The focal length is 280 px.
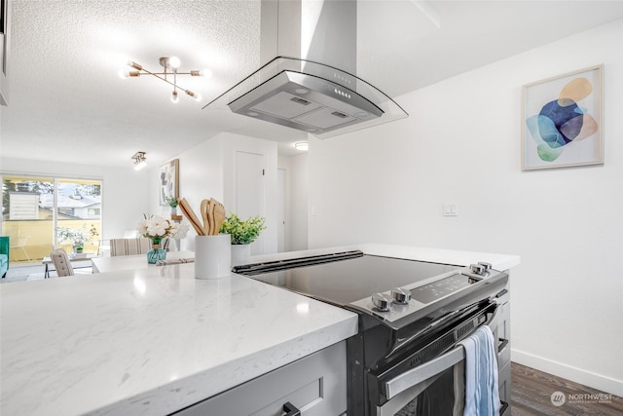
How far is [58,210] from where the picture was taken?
6.30 metres

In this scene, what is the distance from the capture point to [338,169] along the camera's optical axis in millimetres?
3402

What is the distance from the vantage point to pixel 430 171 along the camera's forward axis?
2523mm

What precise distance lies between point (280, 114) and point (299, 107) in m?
0.12

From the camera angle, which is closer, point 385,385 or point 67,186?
point 385,385

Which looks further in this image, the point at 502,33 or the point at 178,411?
the point at 502,33

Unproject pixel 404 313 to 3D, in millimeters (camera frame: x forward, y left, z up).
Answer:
(607, -201, -228)

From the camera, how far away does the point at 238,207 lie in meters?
4.26

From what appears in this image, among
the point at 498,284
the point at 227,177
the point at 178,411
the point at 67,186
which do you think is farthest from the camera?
the point at 67,186

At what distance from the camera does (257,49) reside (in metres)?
2.03

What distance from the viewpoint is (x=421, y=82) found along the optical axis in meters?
2.51

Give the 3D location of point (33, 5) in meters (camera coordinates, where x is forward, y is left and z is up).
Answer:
(1.56, 1.54, 1.13)

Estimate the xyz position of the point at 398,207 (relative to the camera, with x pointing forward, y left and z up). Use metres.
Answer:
(2.74, -0.85, 0.01)

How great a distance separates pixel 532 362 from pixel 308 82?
238 cm

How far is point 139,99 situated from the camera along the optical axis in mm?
2855

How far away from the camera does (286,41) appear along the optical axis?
1104 mm

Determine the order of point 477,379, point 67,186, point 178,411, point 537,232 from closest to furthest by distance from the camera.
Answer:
point 178,411 < point 477,379 < point 537,232 < point 67,186

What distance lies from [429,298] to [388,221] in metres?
2.13

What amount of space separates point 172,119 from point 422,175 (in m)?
2.96

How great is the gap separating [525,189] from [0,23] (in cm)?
266

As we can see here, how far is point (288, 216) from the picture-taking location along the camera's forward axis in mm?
5840

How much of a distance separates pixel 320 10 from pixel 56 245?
25.7 feet
